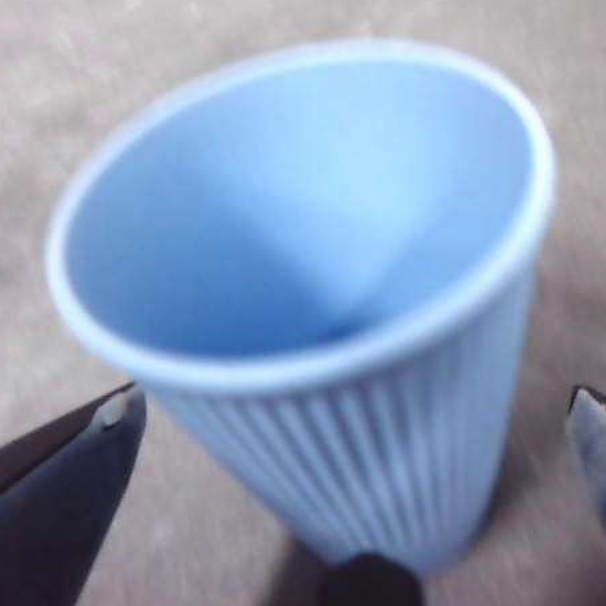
remaining end effector advance to the cup at (323, 297) (cm)?
3.7
Is the cup at (323, 297) left or right of the gripper, and by how much (cm)?
left by 1.0
What is the vertical displacement of the cup at (323, 297) from the gripper axis in the end effector's frame (cm)?
up by 0.8
